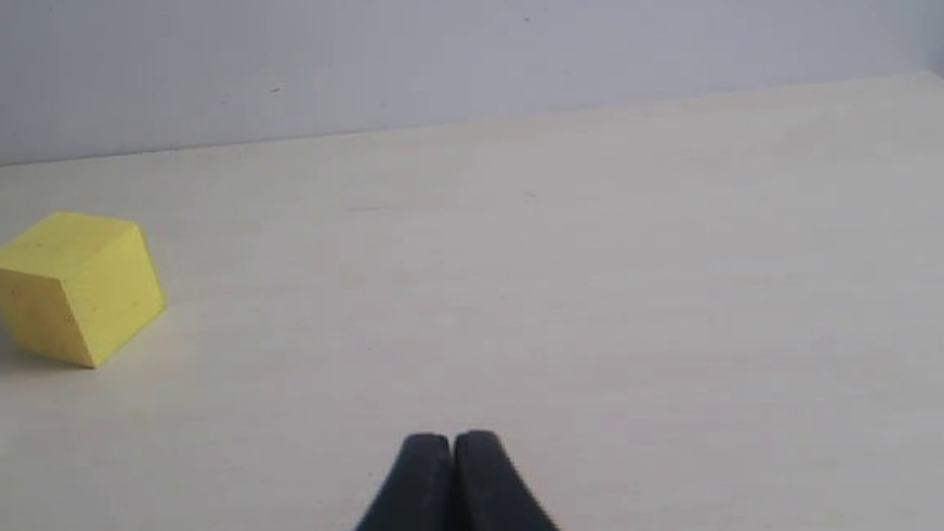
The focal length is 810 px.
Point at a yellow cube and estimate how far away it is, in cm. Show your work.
Location: (74, 287)
Edges: (10, 331), (145, 243)
Span in the image = sqrt((145 - 10)**2 + (331 - 243)**2) = 161 px
Physical span ~ 8.7 cm
Distance = focal length * physical span / span in the image = 810 * 8.7 / 161 = 43.8 cm
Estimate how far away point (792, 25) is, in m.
0.658
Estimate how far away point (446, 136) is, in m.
0.670
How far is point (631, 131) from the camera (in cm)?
64.6
